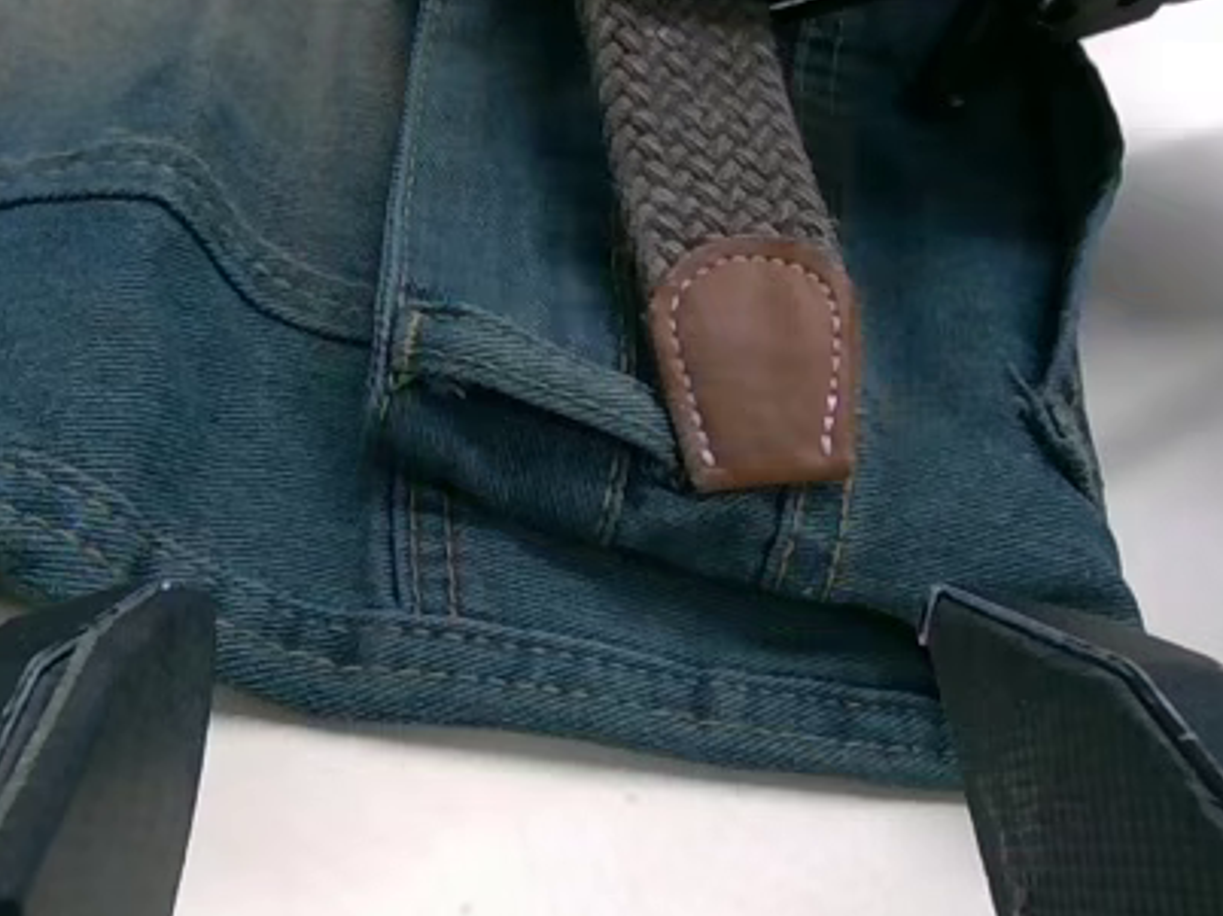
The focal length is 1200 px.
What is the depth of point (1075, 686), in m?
0.08
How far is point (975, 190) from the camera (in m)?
0.23
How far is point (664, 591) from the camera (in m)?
0.18
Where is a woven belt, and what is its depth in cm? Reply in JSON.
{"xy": [756, 333], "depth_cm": 16.8}
